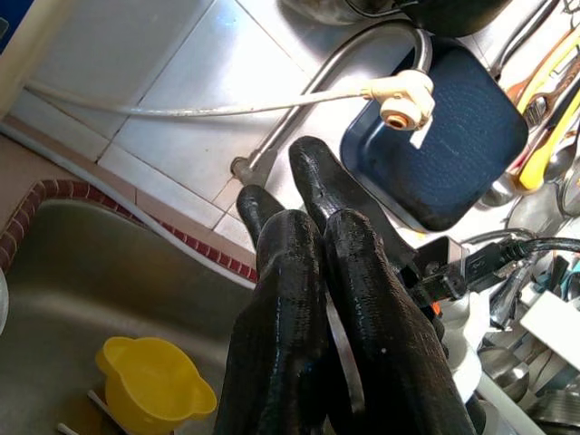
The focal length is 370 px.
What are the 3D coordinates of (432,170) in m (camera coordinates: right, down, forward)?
(0.235, -0.076, 0.607)

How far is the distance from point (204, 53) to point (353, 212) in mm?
455

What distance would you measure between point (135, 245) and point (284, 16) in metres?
0.362

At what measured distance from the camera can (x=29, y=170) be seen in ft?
1.165

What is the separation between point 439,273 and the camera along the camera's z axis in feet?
0.526

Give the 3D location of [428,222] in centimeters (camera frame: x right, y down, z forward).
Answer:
(24.3, 1.1, 64.9)

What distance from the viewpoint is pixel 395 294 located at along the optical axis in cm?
6.5

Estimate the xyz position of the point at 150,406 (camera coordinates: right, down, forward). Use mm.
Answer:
(-152, 204, 385)

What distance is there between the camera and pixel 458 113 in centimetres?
57.1

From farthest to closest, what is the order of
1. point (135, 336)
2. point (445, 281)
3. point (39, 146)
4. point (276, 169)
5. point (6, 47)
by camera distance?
1. point (276, 169)
2. point (135, 336)
3. point (39, 146)
4. point (6, 47)
5. point (445, 281)

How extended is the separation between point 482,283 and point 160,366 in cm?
39.8

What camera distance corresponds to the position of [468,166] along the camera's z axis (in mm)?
609

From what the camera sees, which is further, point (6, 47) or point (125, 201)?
point (125, 201)

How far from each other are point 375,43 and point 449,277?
0.486 metres

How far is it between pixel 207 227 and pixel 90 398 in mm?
274

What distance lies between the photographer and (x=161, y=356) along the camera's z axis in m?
0.446

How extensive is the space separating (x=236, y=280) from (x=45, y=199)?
0.840 feet

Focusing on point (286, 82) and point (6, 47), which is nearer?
point (6, 47)

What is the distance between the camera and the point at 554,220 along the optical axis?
871 millimetres

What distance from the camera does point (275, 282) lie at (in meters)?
0.064

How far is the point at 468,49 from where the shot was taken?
55.7 centimetres

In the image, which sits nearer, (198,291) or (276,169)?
(198,291)

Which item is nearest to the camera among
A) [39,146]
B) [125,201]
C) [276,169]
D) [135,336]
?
[39,146]
